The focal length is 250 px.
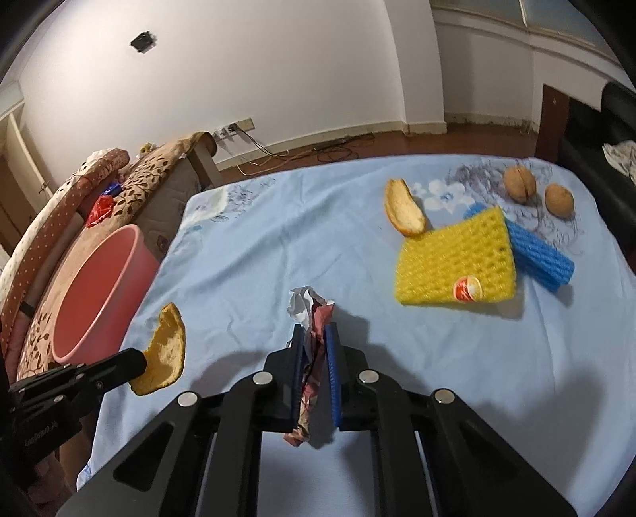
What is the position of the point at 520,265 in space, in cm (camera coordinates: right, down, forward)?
(15.4, -0.3, 13.7)

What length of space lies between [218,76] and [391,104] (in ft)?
3.803

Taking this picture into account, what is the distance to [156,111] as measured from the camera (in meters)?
1.225

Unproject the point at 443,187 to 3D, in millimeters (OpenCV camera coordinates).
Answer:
(125, -81, 208)

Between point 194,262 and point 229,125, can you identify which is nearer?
point 194,262

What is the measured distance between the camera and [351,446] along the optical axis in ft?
0.350

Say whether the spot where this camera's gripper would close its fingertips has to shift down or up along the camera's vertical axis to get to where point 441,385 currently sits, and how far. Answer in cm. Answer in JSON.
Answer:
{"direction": "down", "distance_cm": 2.9}

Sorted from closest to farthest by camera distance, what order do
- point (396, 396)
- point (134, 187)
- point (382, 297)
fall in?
point (396, 396), point (382, 297), point (134, 187)

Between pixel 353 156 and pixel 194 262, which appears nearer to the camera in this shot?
pixel 194 262

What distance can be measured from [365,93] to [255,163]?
898 mm

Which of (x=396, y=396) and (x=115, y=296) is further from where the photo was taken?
(x=115, y=296)

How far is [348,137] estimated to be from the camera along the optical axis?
1483 mm

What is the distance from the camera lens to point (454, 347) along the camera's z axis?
0.410ft

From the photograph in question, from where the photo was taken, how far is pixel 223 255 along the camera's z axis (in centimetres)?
22.7

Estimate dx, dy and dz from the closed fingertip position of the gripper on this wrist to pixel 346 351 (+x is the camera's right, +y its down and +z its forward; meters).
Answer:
(0.012, -0.002, -0.031)

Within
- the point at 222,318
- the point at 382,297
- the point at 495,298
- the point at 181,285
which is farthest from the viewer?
the point at 181,285

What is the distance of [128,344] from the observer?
0.173m

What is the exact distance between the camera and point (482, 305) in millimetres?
134

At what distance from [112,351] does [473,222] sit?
0.344 meters

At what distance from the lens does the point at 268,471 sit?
0.344 ft

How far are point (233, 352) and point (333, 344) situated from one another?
9.3cm

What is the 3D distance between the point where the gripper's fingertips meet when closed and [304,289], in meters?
0.030

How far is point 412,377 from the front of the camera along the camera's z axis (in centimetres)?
12.3

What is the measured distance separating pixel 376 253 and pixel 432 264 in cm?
5.0

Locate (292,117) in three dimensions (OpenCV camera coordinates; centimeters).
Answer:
(-15.9, -101.4, 140.5)

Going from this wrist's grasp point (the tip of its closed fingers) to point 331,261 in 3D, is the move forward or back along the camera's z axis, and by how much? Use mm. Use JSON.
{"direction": "forward", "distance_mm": 62}

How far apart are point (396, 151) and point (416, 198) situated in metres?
1.284
